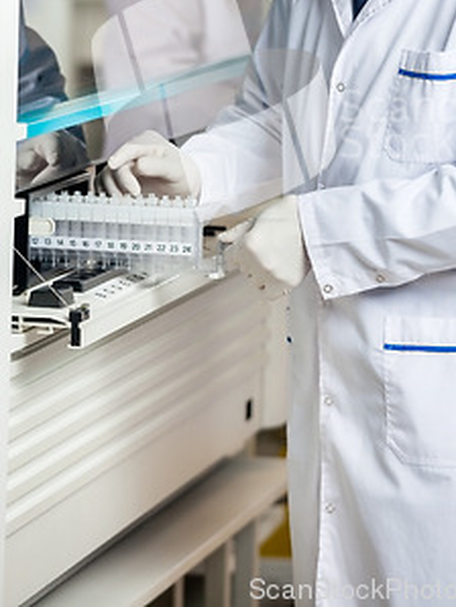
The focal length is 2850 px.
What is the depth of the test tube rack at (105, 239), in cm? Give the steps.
Edges: (28, 230), (203, 237)
Physical size ≈ 23.2 cm
Size in pixels = √((203 − 28)² + (237 − 230)²) = 175 px
Depth = focal length × physical size ÷ size in pixels = 2850 × 23.2 ÷ 175 = 377.8 cm
